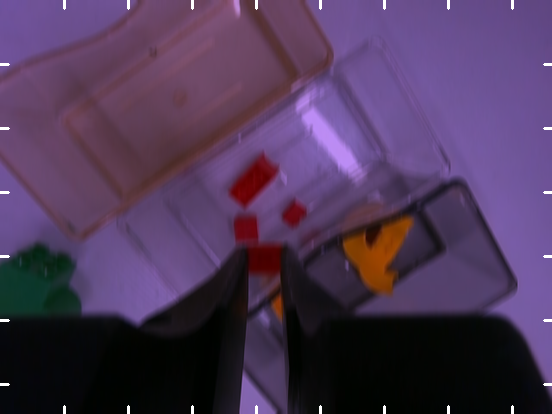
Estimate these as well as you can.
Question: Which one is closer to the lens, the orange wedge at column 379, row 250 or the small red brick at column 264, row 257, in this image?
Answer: The small red brick

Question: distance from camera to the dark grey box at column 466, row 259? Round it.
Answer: Around 23 centimetres

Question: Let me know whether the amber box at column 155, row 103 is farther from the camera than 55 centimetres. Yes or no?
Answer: No

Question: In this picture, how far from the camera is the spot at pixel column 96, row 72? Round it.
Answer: Around 21 centimetres

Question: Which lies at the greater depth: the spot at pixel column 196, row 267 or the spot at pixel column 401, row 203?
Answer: The spot at pixel column 196, row 267

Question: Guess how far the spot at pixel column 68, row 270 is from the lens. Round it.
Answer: Around 23 centimetres

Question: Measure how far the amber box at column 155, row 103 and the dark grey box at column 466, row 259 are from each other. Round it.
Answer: Around 23 centimetres

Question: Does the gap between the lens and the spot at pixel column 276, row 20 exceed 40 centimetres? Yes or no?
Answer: No

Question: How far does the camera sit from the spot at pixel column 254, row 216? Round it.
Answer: Around 24 centimetres

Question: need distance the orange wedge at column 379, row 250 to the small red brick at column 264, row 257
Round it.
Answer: Around 12 centimetres

